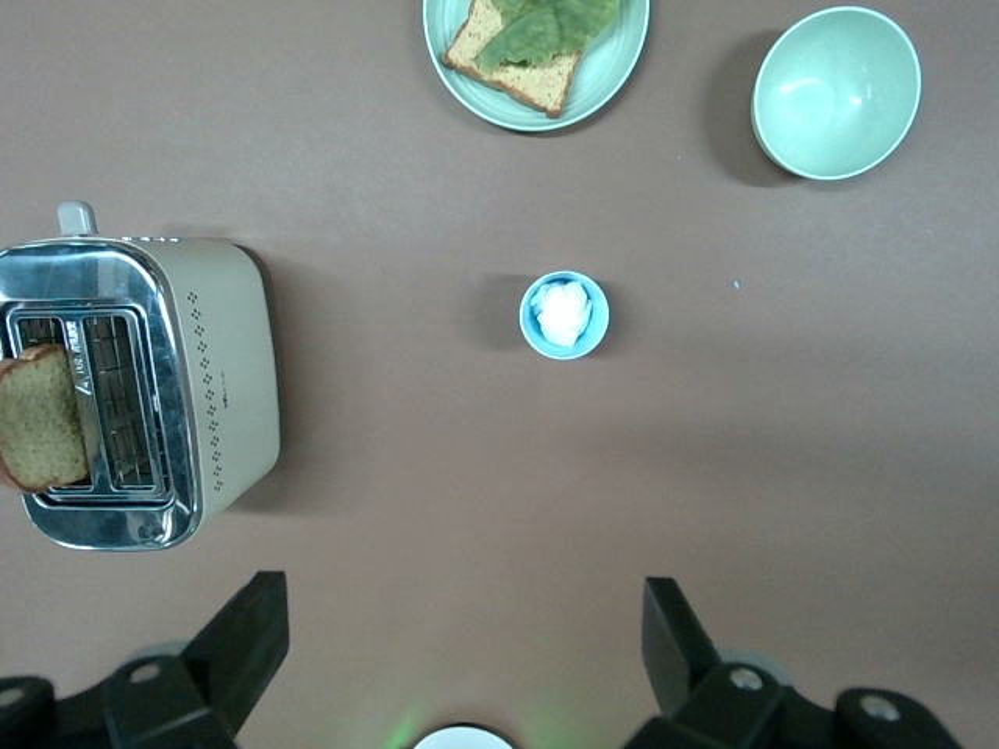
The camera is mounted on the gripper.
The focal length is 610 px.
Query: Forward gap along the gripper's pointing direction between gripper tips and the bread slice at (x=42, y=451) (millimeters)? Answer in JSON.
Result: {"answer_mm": 287}
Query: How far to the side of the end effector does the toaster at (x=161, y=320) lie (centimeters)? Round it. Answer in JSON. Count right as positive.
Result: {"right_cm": -25}
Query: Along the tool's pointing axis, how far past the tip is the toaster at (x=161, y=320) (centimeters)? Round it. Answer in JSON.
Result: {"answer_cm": 29}
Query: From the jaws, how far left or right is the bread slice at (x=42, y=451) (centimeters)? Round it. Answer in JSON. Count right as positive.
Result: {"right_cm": -34}
